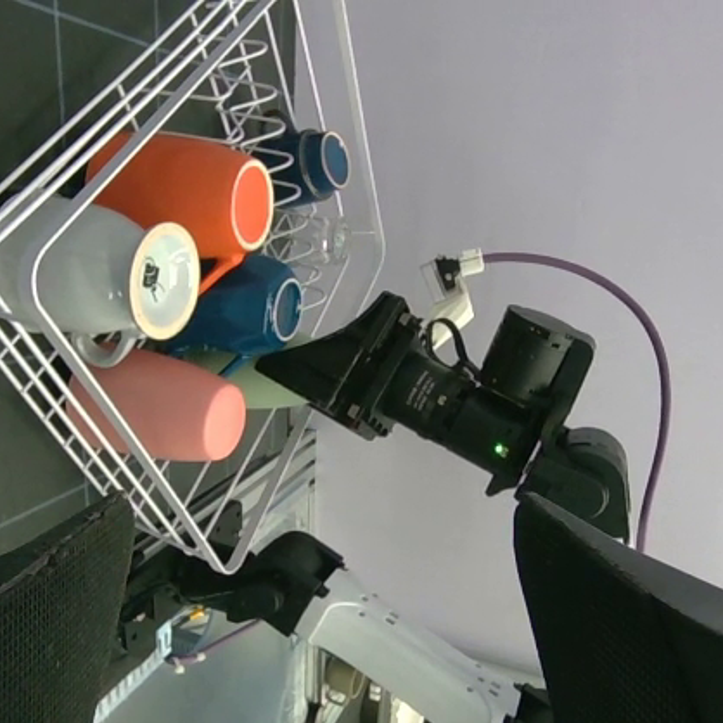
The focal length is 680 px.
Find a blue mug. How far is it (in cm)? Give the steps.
Pixel: (249, 312)
Edges: (211, 287), (266, 351)
Size in the image = √((266 − 211)² + (351 − 287)²) = 84 px
True size ≈ 6.0 cm
Distance = focal length × true size ÷ size in the image = 680 × 6.0 ÷ 84 = 48.6 cm
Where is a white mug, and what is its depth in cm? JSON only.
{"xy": [115, 275], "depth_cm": 35.8}
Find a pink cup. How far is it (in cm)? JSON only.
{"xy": [184, 410], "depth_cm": 44.1}
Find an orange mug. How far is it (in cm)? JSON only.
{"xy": [203, 185], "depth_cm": 41.7}
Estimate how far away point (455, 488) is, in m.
0.872
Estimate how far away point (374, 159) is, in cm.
77.9
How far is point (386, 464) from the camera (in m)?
0.903
